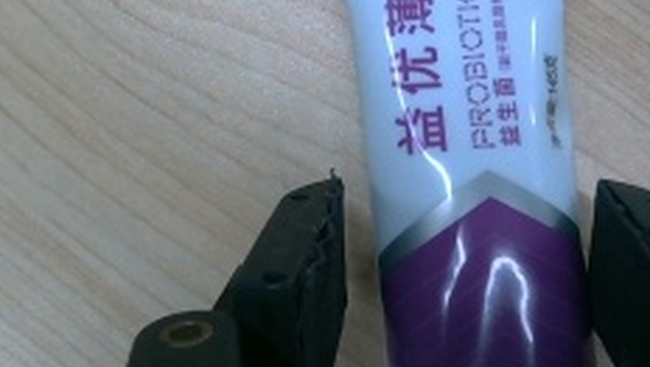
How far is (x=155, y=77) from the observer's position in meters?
0.126

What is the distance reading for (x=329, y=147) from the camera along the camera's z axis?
11.9 centimetres

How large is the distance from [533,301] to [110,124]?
8.7cm

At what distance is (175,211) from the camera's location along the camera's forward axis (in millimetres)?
123

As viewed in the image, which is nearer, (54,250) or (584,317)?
(584,317)

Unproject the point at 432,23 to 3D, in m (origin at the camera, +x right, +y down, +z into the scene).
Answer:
(0.018, -0.027, 0.101)

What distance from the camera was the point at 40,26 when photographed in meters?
0.131

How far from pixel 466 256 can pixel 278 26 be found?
0.060m

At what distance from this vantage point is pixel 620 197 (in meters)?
0.082

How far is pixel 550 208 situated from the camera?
8.8cm

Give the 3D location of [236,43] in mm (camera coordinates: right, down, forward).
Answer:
(-17, -28, 124)

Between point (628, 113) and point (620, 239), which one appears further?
point (628, 113)

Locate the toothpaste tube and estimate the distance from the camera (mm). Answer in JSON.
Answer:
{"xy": [469, 217], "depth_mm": 96}

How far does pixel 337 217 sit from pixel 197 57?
5.3 centimetres

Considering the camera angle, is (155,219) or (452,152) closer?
(452,152)

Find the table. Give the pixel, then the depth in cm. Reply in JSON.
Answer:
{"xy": [35, 63], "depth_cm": 13.1}

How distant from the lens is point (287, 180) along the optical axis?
0.392 ft

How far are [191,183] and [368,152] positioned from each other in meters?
0.039

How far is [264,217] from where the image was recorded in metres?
0.120
